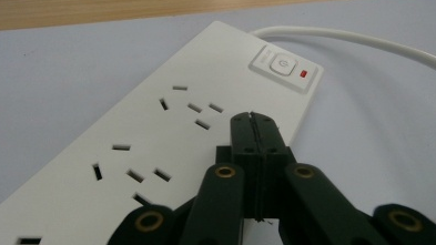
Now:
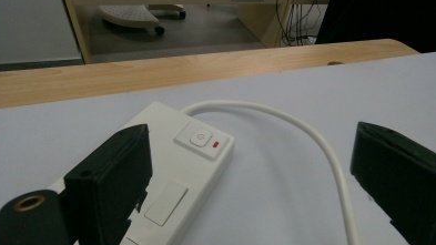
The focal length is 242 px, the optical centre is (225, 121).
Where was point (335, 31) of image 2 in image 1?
out of view
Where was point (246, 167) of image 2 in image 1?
[331, 107]
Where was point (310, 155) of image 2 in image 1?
[405, 96]
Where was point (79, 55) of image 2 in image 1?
hidden
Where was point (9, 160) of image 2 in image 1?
[47, 87]
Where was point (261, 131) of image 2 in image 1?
[341, 66]
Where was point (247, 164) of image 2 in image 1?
[332, 103]
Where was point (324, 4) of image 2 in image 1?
out of view
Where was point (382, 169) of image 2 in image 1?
on the gripper
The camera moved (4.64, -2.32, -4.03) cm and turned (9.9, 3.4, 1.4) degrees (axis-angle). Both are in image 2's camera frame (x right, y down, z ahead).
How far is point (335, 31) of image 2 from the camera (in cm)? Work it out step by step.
Match in image 1: out of view, so can't triangulate
Estimated depth ~ 135.2 cm
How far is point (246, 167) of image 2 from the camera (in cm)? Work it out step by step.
Match in image 1: (331, 107)
Lens distortion: small
Without the rotation = (331, 107) rotated by (-9.9, -3.4, -1.4) degrees = (315, 146)
Disparity in x = 315 - 246 = 69 px
Pixels from centre = 315 - 225 = 90 px
Depth = (focal length * move right - pixels from centre * move ahead) / disparity = (242 * 4.64 - 90 * (-4.03)) / 69 = (1122.88 - (-362.7)) / 69 = 1485.58 / 69 = 21.5 cm
